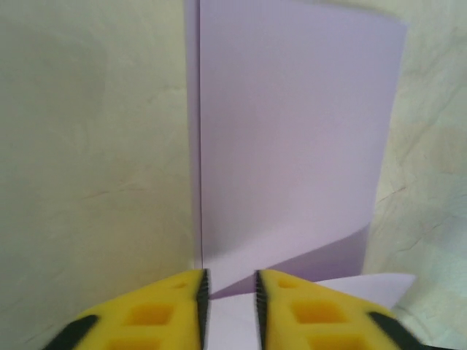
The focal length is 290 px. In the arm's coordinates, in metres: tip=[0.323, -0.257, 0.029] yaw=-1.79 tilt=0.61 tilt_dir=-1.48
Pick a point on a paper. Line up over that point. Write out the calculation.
Paper: pixel (232, 331)
Spot straight below the gripper: (214, 267)
Error right in the picture ≈ 0.009 m
Error up in the picture ≈ -0.034 m
Picture right, in the arm's axes = (cos(yaw), sin(yaw)) = (cos(-1.79), sin(-1.79)) = (-0.217, -0.976)
Picture up, in the arm's axes = (-sin(yaw), cos(yaw)) = (0.976, -0.217)
Move = error right × picture right + error up × picture up = 0.009 × (-0.217, -0.976) + (-0.034) × (0.976, -0.217) = (-0.035, -0.001) m
Goal = tip + move = (0.323, -0.257) + (-0.035, -0.001) = (0.288, -0.258) m
Length of the move = √((-0.035)² + (-0.001)²) = 0.035 m
Lined up before the move (within 0.02 m)? 0.035 ≥ 0.02, so no
